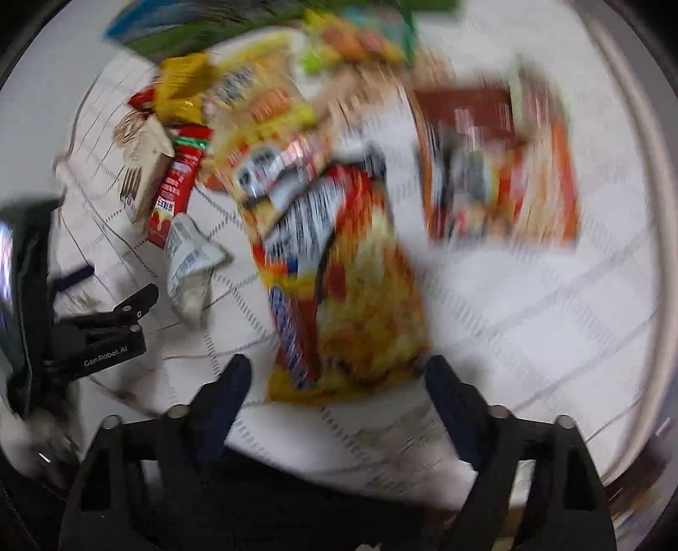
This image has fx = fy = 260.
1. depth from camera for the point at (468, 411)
7.1cm
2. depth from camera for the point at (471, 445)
6.3cm
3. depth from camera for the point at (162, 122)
17.1cm
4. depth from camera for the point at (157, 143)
17.1cm
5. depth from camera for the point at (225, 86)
14.0cm
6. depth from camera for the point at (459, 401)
7.6cm
